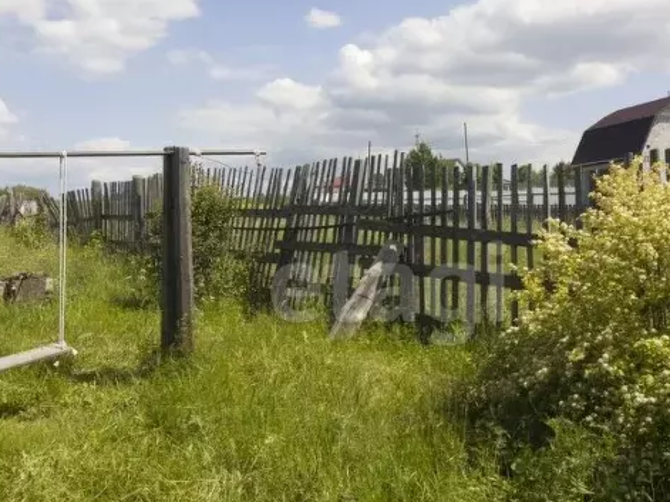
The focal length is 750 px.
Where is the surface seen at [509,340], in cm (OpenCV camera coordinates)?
(107, 55, 446)

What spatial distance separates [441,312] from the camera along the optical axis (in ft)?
21.9

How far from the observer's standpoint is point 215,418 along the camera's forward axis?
14.1 feet

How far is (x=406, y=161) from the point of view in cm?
739

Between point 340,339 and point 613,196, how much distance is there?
2703 millimetres

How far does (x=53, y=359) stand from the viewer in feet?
19.6

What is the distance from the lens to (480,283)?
632 cm

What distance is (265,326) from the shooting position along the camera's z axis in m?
7.00

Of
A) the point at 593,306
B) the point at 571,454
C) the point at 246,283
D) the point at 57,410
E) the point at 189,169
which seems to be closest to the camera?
the point at 571,454

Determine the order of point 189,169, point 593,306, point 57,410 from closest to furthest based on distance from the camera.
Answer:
point 593,306, point 57,410, point 189,169

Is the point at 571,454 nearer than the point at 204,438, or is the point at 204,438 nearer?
the point at 571,454

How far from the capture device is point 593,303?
3.94 m

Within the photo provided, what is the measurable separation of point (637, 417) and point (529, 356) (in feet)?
3.03

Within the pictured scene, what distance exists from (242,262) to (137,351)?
2953mm

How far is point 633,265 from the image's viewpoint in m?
3.88

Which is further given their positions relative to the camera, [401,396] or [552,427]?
[401,396]

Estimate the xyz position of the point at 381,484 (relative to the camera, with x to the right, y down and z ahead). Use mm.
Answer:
(216, 1053, 3319)

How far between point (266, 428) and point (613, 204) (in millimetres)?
2337

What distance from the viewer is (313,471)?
3556 mm

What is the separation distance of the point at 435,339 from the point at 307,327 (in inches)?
52.9

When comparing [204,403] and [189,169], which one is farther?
[189,169]

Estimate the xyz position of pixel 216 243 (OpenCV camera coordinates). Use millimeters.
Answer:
(-1397, -72, 9126)

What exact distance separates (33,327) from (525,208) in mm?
4808
